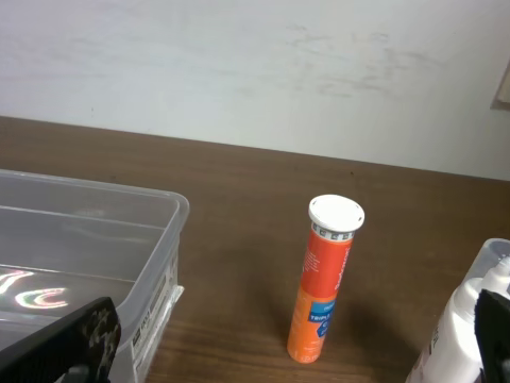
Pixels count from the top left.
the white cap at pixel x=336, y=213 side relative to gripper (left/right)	Right
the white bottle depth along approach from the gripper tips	8.2 cm
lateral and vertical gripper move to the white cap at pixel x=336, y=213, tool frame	Right by 3.1 cm and down by 2.8 cm
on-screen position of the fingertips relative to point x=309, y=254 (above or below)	Below
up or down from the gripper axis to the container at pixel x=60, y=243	Down
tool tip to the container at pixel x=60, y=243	28.3 cm
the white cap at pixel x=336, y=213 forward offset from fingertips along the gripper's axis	11.2 cm
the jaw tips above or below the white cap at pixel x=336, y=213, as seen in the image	Below
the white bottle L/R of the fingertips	Right
